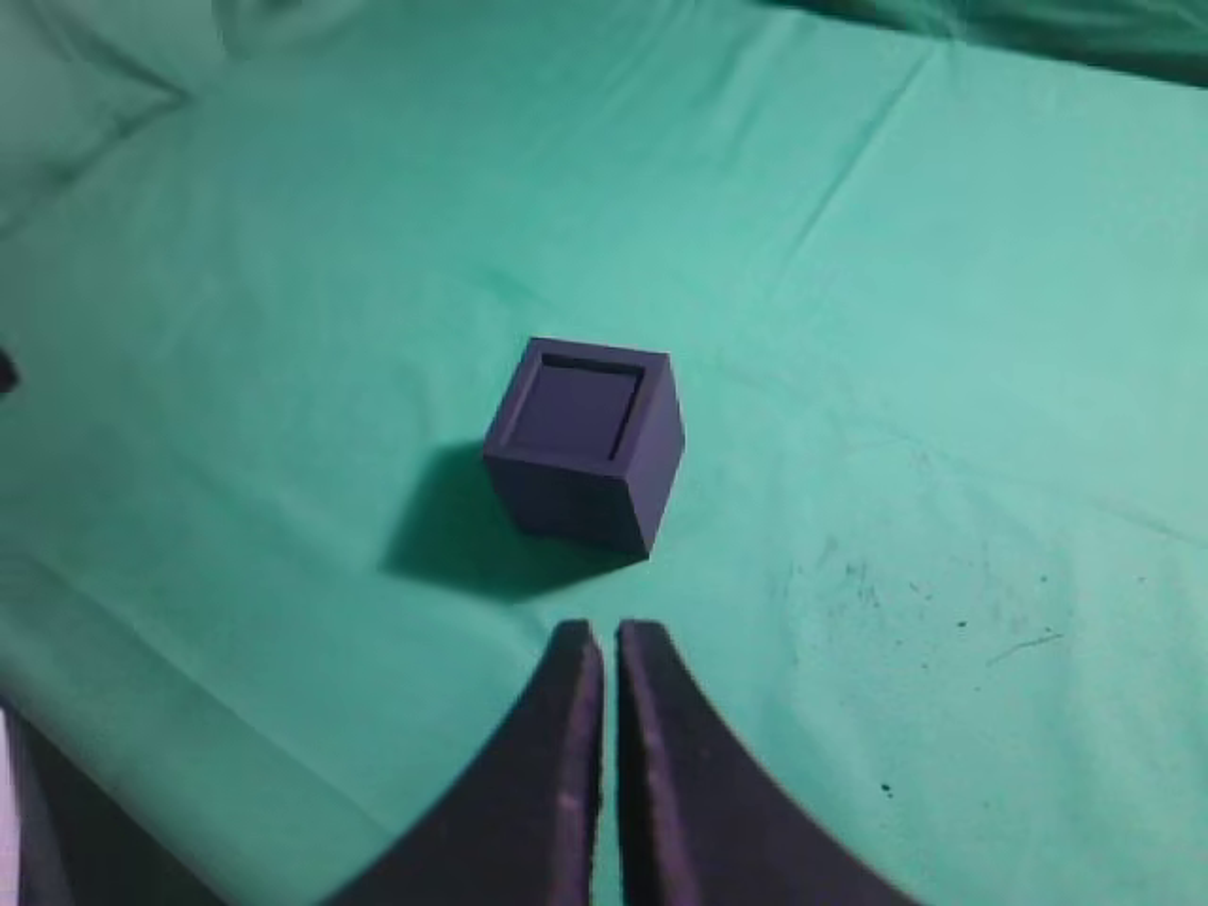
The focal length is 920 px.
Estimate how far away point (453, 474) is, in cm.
57.4
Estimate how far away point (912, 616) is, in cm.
46.8
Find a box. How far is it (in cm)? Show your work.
Location: (576, 495)
Endpoints: (559, 537), (610, 348)
Span in pixels = sqrt((610 - 559)^2 + (537 - 348)^2) = 196 px
Actual span: about 11.1 cm
Distance from the camera = focal length * actual span / span in pixels = 920 * 11.1 / 196 = 52.1 cm
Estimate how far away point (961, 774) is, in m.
0.42
